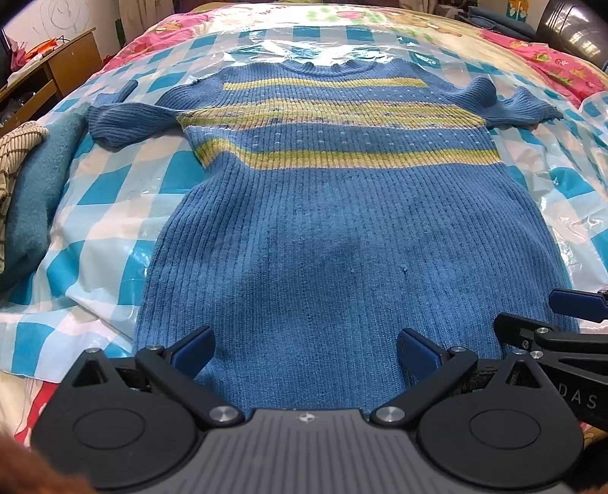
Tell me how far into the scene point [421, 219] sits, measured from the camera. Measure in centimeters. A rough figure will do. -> Somewhere near 20 centimetres.
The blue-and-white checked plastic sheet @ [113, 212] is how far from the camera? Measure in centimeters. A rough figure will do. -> Looks like 21 centimetres.
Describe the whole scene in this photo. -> A knitted sweater lies spread out on a checked plastic sheet, which covers a surface with floral fabric showing around its edges. Folded or bunched fabric sits at the left, with a wooden piece of furniture behind it. Black gripper parts are visible along the bottom and at the right edge.
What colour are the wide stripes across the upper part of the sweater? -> The stripes are mostly yellow.
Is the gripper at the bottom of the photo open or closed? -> The gripper is open, with its two jaws held apart.
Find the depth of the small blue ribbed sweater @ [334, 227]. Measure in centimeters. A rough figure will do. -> Around 20 centimetres.
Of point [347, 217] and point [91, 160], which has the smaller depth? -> Point [347, 217], by the look of it.
